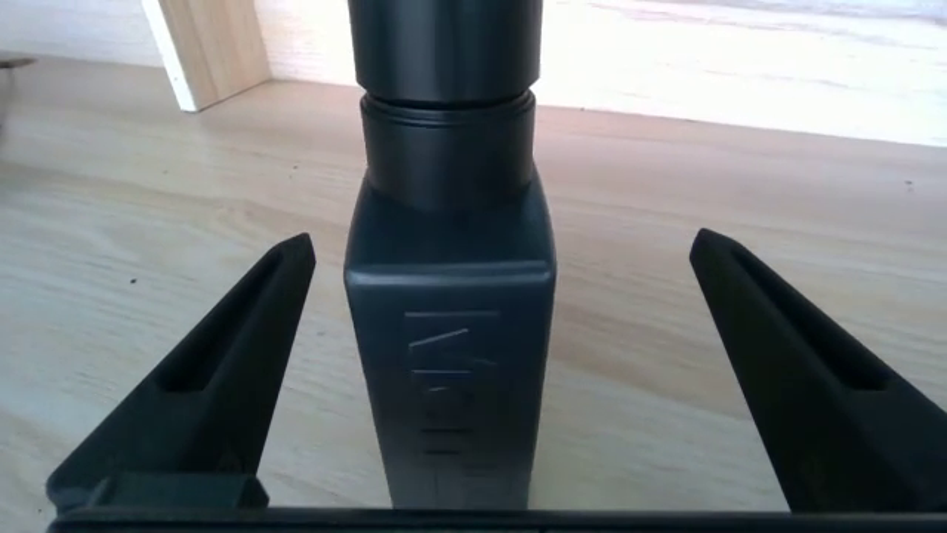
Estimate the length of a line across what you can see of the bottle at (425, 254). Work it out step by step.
Real span ≈ 3.2 cm
Edge pixels: (346, 254), (555, 254)
Apparent span = 555 − 346 = 209 px
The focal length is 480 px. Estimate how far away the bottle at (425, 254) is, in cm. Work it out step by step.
Depth = focal length × real span / apparent span = 480 × 3.2 / 209 = 7.3 cm
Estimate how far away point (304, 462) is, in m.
0.152
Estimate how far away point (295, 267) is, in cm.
10.4
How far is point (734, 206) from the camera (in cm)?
27.0
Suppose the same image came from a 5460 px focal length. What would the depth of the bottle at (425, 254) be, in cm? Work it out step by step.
Depth = focal length × real span / apparent span = 5460 × 3.2 / 209 = 83.6 cm
